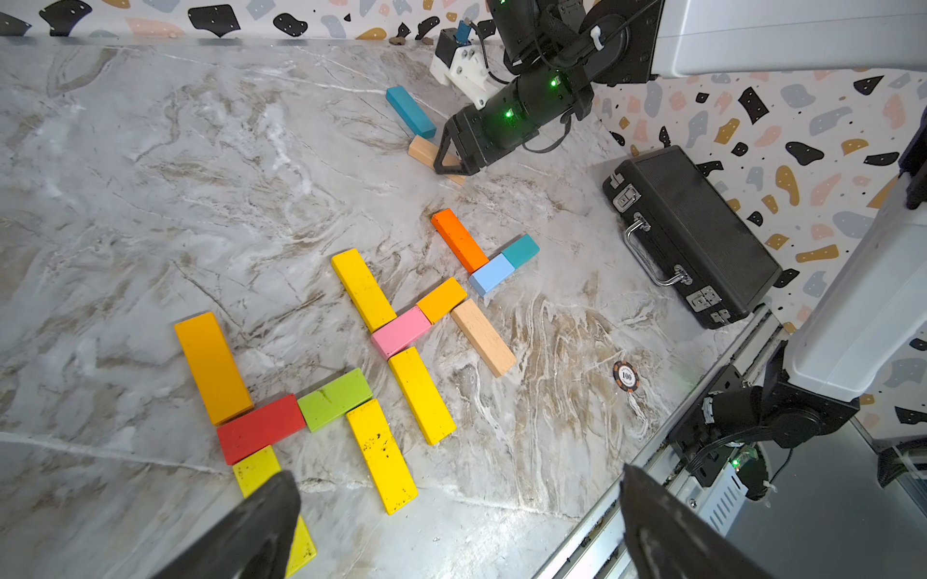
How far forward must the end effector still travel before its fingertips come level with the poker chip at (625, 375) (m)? 0.290
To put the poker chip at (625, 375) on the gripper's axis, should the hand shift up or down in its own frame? down
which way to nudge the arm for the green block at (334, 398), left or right left
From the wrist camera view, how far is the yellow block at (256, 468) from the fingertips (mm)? 242
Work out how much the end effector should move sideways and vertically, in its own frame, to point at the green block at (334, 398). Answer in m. left: 0.113, then down: 0.121
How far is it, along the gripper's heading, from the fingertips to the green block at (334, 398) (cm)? 16.6
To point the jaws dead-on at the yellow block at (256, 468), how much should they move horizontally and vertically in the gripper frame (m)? left: 0.161, then down: 0.141
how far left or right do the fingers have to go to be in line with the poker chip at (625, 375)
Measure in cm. right: 22.9
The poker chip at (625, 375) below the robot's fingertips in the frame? no
